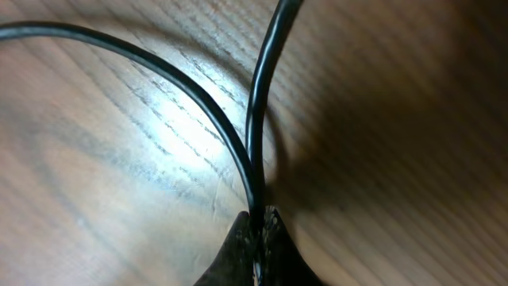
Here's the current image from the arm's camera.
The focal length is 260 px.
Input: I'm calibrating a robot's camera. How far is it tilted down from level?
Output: Around 64°.
